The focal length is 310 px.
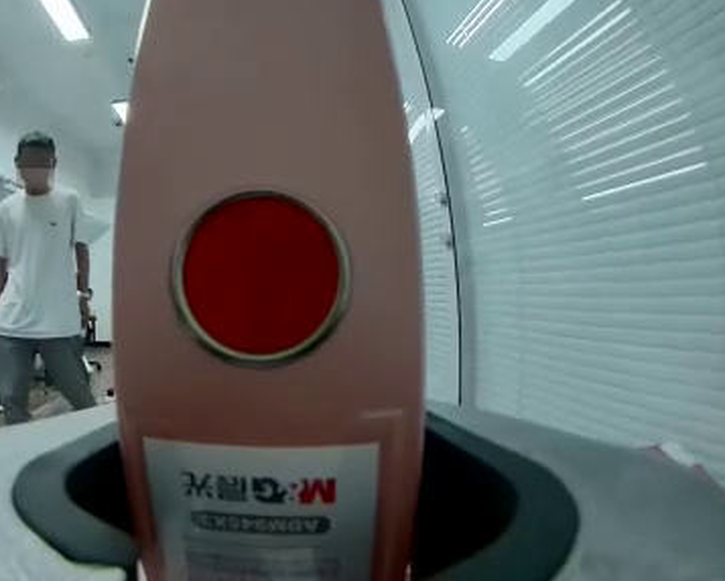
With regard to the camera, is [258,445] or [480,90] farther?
[480,90]

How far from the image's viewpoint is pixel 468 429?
0.082 metres

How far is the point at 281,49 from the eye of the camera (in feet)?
0.197

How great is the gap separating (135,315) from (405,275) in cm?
6.1

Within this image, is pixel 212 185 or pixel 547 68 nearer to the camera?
pixel 212 185

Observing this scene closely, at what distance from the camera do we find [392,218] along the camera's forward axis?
2.69 inches

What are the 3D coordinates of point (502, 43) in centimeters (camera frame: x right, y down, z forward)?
(32.3, -49.6, 52.5)

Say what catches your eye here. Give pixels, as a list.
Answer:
- person (39, 275)

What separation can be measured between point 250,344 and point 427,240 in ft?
2.789

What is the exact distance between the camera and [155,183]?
2.17 inches

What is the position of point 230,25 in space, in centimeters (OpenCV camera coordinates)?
(-3.0, -6.8, 5.7)

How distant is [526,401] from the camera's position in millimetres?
615

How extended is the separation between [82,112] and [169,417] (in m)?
4.465

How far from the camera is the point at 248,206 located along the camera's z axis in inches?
2.32

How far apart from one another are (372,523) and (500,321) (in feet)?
2.241

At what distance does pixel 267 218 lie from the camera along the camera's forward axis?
60mm

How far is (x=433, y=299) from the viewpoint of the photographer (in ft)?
2.840

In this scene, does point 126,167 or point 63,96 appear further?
point 63,96
